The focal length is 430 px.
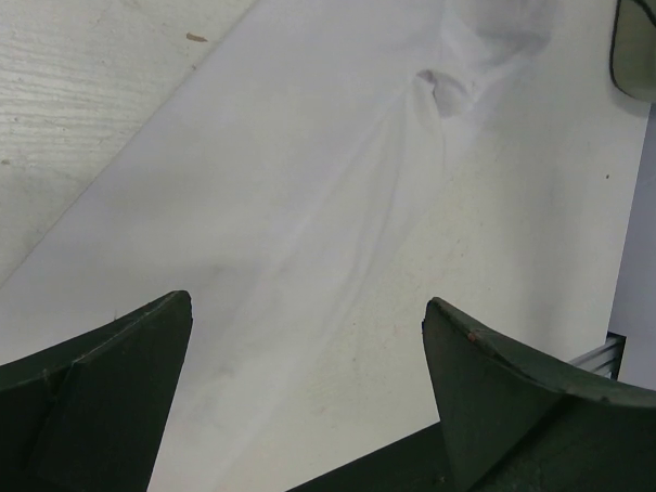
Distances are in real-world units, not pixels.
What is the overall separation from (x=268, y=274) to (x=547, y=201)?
0.390 m

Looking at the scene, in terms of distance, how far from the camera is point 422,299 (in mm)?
419

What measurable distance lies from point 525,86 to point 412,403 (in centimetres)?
35.7

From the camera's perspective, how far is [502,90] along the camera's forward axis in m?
0.437

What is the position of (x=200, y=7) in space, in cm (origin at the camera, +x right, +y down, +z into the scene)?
(-7.6, -14.1, 25.1)

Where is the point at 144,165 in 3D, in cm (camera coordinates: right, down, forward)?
(-10.7, -4.7, 24.8)

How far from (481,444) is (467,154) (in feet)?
1.209

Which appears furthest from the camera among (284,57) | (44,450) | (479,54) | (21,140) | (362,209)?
(479,54)

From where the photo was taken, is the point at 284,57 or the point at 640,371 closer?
the point at 284,57

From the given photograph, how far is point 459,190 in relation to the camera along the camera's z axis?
42.4cm

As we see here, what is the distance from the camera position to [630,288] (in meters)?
0.748

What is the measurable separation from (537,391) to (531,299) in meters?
0.536

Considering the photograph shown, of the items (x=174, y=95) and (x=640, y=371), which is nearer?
(x=174, y=95)

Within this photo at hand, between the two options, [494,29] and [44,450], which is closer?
[44,450]

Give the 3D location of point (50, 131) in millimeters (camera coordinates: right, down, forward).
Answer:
(-144, -59, 217)

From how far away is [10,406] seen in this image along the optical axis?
0.063 m

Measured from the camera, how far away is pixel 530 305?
55.3cm

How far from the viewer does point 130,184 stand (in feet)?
0.803

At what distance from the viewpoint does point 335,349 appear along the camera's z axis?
1.188 feet

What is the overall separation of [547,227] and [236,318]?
0.424 m

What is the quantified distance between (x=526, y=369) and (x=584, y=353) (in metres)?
0.736

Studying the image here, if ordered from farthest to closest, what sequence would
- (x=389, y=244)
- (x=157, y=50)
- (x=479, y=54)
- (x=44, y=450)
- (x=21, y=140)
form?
(x=479, y=54)
(x=389, y=244)
(x=157, y=50)
(x=21, y=140)
(x=44, y=450)

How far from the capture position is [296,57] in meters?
0.294
